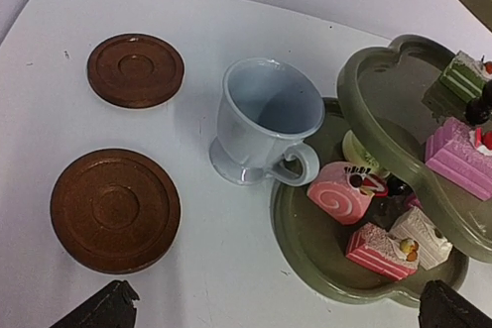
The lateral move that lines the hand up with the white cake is 0.137 meters right.
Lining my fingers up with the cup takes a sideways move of 0.007 meters left.
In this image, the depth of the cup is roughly 0.319 meters.
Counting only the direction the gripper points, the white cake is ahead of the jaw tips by 0.179 meters.
